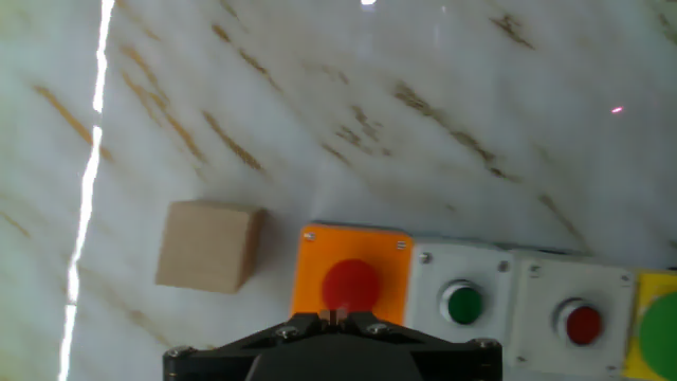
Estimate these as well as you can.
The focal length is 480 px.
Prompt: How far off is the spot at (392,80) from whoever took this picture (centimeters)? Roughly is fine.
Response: 39

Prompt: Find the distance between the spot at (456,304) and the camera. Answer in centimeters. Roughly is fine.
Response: 31

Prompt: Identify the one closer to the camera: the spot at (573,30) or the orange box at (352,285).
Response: orange box at (352,285)

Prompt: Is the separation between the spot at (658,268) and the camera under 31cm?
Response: No

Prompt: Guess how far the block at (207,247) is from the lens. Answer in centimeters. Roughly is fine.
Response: 34

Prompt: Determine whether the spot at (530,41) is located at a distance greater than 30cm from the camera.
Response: Yes

